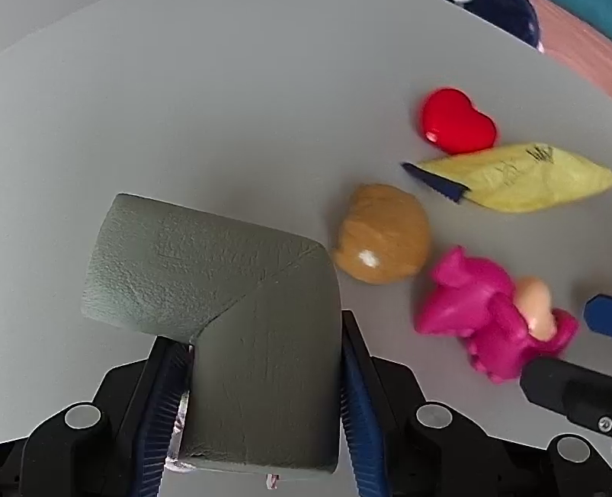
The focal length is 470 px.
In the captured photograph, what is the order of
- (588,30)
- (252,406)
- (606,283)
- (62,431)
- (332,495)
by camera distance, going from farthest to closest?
1. (588,30)
2. (606,283)
3. (332,495)
4. (252,406)
5. (62,431)

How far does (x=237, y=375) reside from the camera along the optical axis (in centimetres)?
9.7

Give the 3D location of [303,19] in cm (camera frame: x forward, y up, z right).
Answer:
(30.7, 16.2, 0.1)

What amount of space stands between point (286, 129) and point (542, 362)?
16.1cm

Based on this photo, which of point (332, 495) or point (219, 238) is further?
point (332, 495)

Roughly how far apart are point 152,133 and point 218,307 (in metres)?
0.136

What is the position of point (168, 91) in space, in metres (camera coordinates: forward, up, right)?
(0.228, 0.082, -0.071)

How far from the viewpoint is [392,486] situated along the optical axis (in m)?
0.068

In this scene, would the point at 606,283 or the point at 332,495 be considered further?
the point at 606,283

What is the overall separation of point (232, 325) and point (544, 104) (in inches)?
13.30

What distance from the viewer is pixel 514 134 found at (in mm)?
289

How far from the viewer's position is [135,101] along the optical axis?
0.714ft

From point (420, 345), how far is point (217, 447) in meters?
0.109

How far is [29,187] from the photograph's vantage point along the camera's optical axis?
0.568 ft

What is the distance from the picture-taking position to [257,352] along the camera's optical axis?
9.9 cm

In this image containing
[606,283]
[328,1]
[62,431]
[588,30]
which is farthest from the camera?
[588,30]

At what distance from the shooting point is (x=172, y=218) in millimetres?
107

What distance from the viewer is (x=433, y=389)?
0.169 meters

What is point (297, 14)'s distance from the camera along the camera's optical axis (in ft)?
1.017

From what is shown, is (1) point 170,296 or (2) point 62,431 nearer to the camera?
(2) point 62,431

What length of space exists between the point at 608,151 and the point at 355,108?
234 millimetres

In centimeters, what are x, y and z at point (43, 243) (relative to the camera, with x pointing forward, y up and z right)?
(16.1, 0.1, -10.0)

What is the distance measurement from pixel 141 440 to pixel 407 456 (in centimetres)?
4.5
